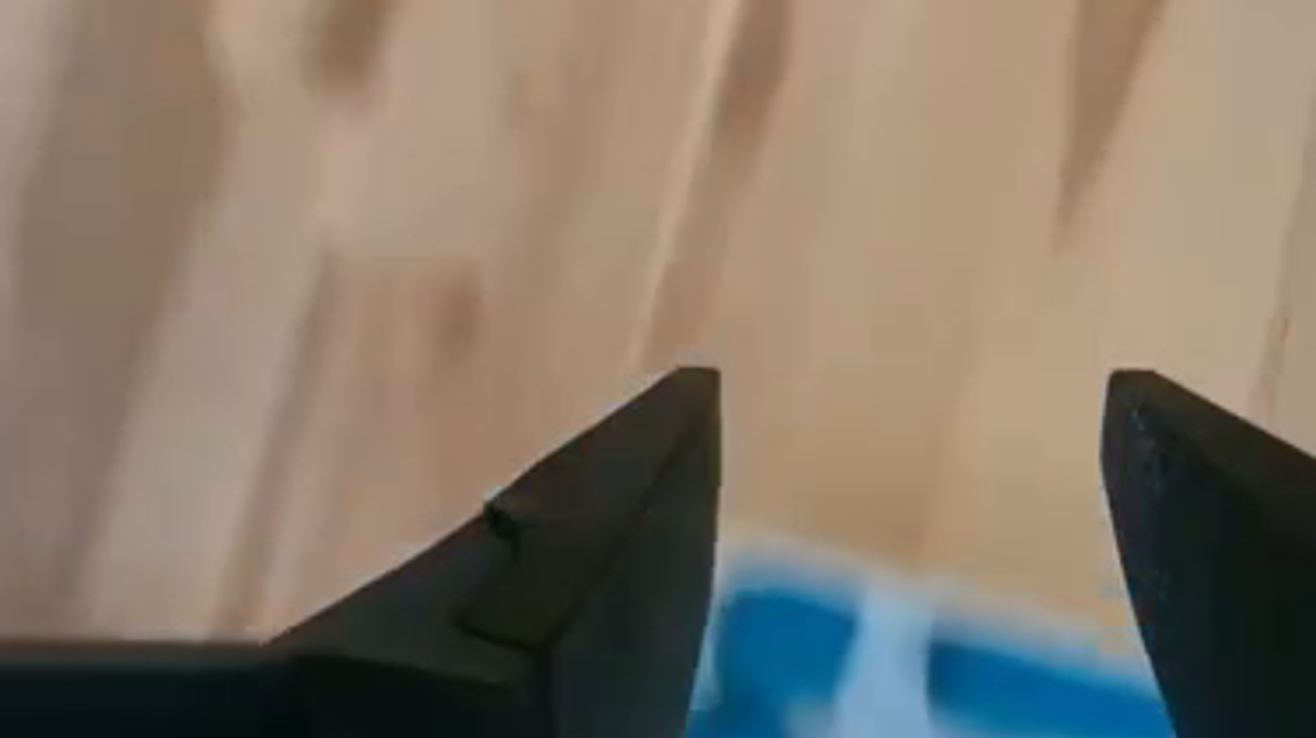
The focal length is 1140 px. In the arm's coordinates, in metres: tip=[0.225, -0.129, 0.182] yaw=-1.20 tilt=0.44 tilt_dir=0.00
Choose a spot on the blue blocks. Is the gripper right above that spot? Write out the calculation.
Blue blocks: at (1065, 718)
Where the gripper would land: (742, 345)
Offset right in the image ≈ 0.089 m
Offset up in the image ≈ -0.103 m
Image right, in the arm's axes = (cos(yaw), sin(yaw)) = (cos(-1.20), sin(-1.20)) = (0.362, -0.932)
Image up, in the arm's axes = (-sin(yaw), cos(yaw)) = (0.932, 0.362)
Move = offset right * image right + offset up * image up = 0.089 * (0.362, -0.932) + (-0.103) * (0.932, 0.362) = (-0.064, -0.120) m
New position = tip + move = (0.225, -0.129) + (-0.064, -0.120) = (0.161, -0.249) m
Distance to move = sqrt((-0.064)^2 + (-0.120)^2) = 0.136 m
Lined up (within 0.02 m)? 0.136 >= 0.02, so no
